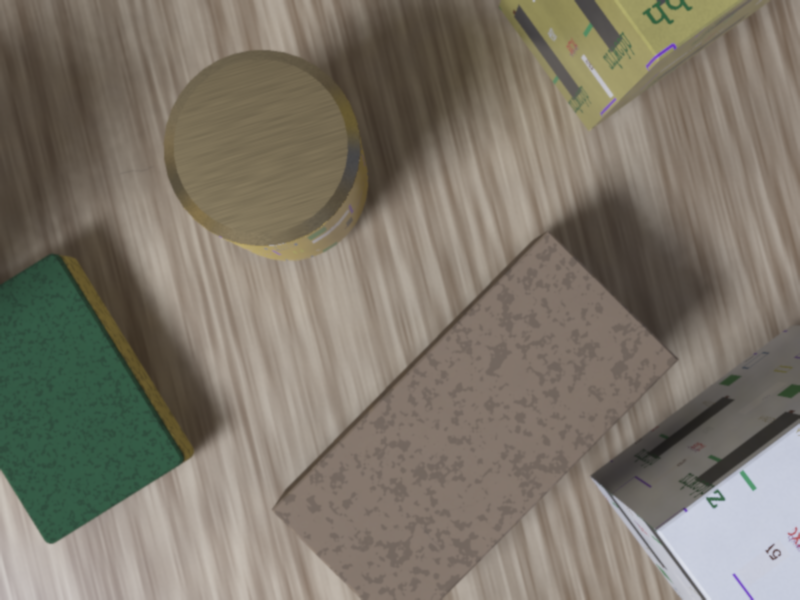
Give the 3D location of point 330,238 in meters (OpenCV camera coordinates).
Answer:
(-0.027, -0.023, 0.541)

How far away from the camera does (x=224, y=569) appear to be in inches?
23.26

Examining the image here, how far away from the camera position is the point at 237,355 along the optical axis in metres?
0.592

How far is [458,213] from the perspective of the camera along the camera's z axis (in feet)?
1.946

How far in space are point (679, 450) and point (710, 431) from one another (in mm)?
14

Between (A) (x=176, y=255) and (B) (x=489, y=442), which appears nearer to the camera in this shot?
(B) (x=489, y=442)

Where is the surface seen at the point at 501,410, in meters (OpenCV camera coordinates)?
(0.038, 0.041, 0.527)

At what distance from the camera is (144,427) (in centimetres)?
55.8

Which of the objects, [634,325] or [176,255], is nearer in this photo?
[634,325]

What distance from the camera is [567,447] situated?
52.7cm

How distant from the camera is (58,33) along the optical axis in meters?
0.594

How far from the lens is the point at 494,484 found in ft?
1.727

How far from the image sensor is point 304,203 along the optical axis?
0.471 m

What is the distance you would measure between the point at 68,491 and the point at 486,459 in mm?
166

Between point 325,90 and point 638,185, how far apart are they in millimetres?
176

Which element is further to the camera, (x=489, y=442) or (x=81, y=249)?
(x=81, y=249)

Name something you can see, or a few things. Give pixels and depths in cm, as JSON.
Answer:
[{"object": "box", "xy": [475, 429], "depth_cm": 52.7}, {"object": "sponge", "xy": [75, 402], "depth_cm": 55.8}]

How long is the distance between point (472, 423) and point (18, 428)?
0.180 metres
